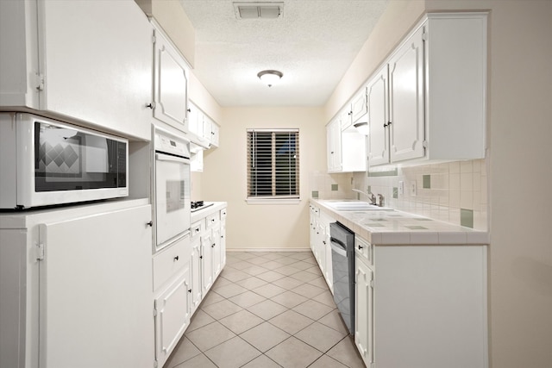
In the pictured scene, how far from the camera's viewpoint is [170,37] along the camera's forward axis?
6.03 ft

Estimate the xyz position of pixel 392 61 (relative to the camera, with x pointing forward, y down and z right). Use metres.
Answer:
(2.05, -0.91, 0.87)

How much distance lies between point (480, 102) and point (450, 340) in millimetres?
1375

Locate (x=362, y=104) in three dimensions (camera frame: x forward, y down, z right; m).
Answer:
(2.75, -0.79, 0.87)

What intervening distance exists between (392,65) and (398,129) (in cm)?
49

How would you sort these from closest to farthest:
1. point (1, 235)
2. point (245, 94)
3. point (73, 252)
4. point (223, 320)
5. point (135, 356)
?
point (1, 235), point (73, 252), point (135, 356), point (223, 320), point (245, 94)

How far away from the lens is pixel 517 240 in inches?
60.7

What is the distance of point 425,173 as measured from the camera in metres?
2.22

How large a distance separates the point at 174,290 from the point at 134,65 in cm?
142

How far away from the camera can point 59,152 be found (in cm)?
96

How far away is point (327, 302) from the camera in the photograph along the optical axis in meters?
2.82

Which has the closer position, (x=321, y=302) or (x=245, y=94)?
(x=321, y=302)

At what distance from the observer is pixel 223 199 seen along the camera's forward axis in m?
4.82

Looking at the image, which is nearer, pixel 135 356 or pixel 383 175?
pixel 135 356

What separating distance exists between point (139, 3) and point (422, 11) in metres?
1.63

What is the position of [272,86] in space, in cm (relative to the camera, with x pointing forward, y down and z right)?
(382, -135, -5)

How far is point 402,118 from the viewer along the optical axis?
1.91m

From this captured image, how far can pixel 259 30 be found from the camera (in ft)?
7.89

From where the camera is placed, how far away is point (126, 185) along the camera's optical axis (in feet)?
4.72

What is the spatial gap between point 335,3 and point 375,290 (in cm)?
202

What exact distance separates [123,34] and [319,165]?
386 cm

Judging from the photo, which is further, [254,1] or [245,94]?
[245,94]

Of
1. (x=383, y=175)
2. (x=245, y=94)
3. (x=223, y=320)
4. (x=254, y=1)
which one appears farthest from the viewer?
(x=245, y=94)
